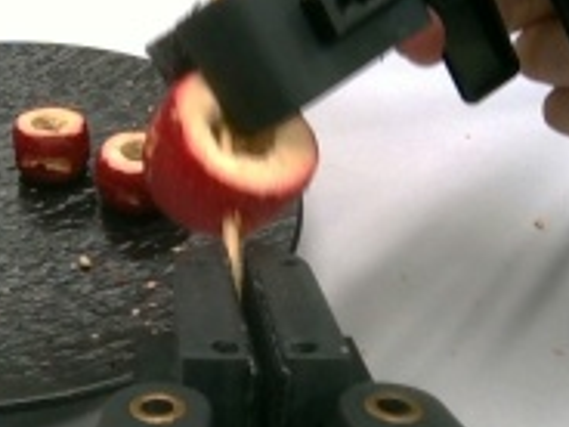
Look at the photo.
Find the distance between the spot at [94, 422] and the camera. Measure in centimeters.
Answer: About 17.7 cm from the camera.
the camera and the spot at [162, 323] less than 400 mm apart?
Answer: yes
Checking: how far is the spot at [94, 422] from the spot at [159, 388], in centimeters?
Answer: Around 11.7 cm.
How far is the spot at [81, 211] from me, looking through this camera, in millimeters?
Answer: I'd say 233 mm.
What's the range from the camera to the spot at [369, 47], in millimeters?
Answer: Approximately 129 mm.
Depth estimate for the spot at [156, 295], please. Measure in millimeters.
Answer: Close to 203 mm.
